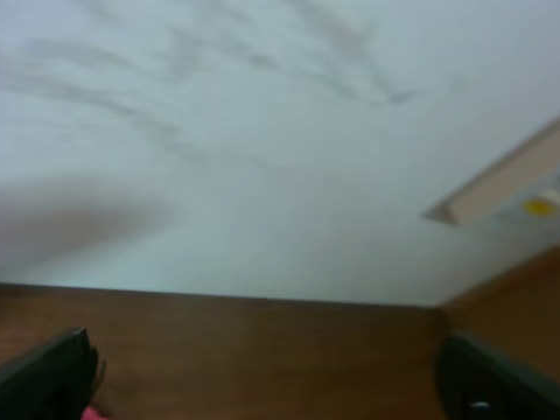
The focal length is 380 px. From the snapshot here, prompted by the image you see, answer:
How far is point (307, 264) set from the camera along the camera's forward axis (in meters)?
0.278

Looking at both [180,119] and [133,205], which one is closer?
[180,119]

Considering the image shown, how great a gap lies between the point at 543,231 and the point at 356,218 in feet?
0.602

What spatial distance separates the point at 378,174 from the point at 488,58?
7.4 cm

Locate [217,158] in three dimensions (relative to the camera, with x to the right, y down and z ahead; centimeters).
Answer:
(-2.8, -2.3, 16.9)

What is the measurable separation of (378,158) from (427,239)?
12.5 centimetres

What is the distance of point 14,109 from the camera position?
0.409 ft

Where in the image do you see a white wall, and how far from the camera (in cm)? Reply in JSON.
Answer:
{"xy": [243, 139], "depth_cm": 16.4}

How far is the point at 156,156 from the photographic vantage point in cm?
15.9

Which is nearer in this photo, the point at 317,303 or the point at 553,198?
the point at 553,198

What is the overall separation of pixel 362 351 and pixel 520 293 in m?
0.173

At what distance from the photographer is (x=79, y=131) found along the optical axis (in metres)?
0.139

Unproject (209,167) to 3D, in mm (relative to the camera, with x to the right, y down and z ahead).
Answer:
(-32, -20, 172)

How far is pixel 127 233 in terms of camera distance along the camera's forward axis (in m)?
0.195

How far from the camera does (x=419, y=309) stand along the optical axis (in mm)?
435

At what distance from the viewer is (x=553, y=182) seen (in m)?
0.237

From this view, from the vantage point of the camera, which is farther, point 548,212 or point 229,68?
point 548,212

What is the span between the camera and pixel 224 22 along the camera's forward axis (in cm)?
12.1
